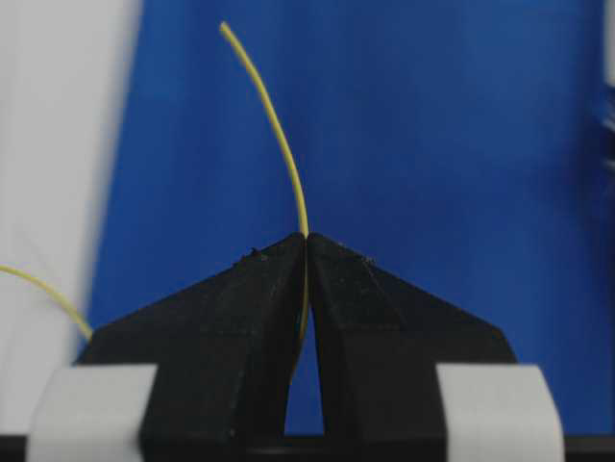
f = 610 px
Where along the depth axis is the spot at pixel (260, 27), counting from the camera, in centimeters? ~34.2cm
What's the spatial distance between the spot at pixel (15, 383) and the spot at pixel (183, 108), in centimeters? ~15.7cm
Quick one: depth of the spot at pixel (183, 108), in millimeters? ~323mm
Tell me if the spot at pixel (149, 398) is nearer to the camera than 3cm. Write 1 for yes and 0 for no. 0
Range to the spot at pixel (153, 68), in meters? ~0.323m
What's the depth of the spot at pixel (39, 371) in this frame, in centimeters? ~27.7cm
